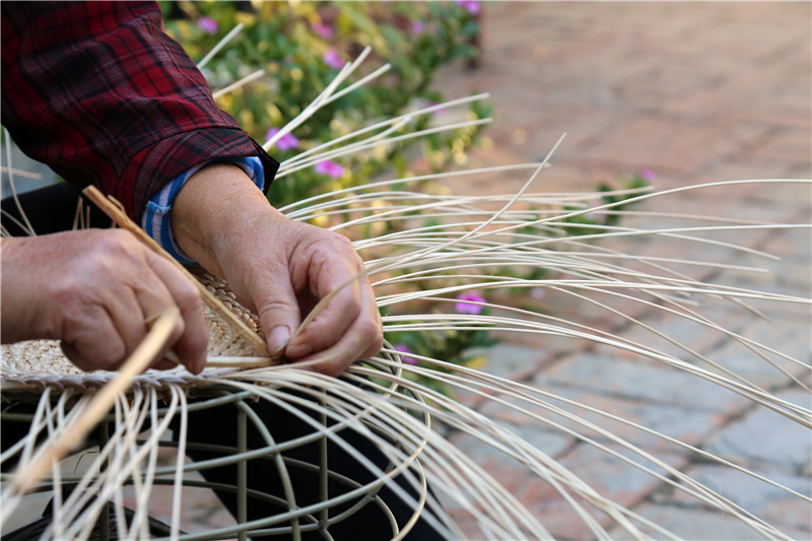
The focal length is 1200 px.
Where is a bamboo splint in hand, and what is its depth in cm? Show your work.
Position in the image: (157, 249)
Opposite edges: (88, 186), (275, 362)
Apparent size = √((275 - 88)² + (362 - 186)²) = 257 px
Real size ≈ 13.9 cm
Distance from the camera = focal length · real size / apparent size = 1200 · 13.9 / 257 = 64.9 cm
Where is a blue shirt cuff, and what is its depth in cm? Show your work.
Position in the image: (167, 196)
Opposite edges: (147, 233), (255, 156)
Apparent size = √((255 - 147)² + (233 - 156)²) = 133 px
Real size ≈ 8.8 cm
Distance from the camera = focal length · real size / apparent size = 1200 · 8.8 / 133 = 79.4 cm
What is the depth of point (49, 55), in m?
0.843
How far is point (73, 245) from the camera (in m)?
0.619
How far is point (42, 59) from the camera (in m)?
0.842
